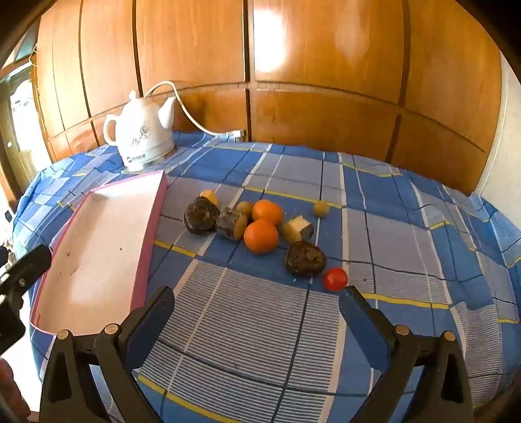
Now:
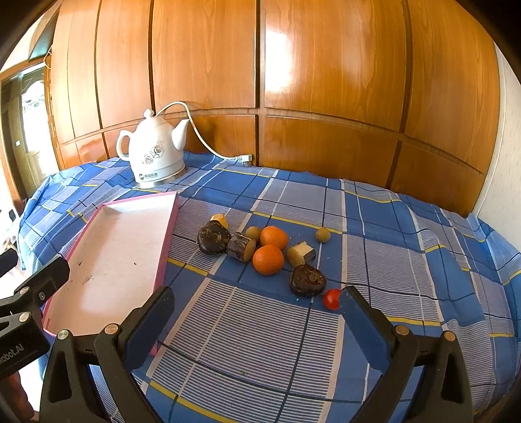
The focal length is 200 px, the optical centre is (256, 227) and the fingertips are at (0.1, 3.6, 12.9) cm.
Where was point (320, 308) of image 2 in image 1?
[320, 290]
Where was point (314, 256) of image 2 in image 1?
[311, 232]
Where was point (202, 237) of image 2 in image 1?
[189, 215]
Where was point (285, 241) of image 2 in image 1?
[279, 216]
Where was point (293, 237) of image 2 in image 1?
[289, 211]
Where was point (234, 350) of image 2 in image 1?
[226, 339]
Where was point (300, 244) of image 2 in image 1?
[296, 219]
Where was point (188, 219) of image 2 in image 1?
[176, 198]
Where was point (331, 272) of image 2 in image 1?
[331, 249]
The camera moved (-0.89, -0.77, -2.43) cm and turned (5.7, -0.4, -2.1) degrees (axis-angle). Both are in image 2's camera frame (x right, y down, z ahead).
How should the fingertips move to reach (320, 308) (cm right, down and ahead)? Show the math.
In image 1: (320, 290)
Lens distortion: small
With the camera's turn undone = (320, 290) rotated by (-5.7, 0.4, 2.1) degrees = (321, 315)
Disparity in y = 315 - 308 = 7 px, too small to triangulate
Depth ≈ 21.7 cm
Right of the camera ≈ 7.7 cm
Down from the camera ≈ 9.8 cm
From the fingertips = (right, down, depth) - fingertips = (7.7, 9.8, 21.7) - (0.1, 3.6, 12.9) = (7.6, 6.2, 8.8) cm
Between the fingers? no
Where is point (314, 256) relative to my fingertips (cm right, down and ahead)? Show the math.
In image 1: (311, 232)
Lens distortion: small
With the camera's turn undone = (311, 232) rotated by (-5.7, 0.4, 2.1) degrees = (312, 254)
Disparity in x = 312 - 314 = -2 px, too small to triangulate
Depth ≈ 26.2 cm
Right of the camera ≈ 7.8 cm
Down from the camera ≈ 4.0 cm
From the fingertips = (right, down, depth) - fingertips = (7.8, 4.0, 26.2) - (0.1, 3.6, 12.9) = (7.7, 0.4, 13.3) cm
Between the fingers? no
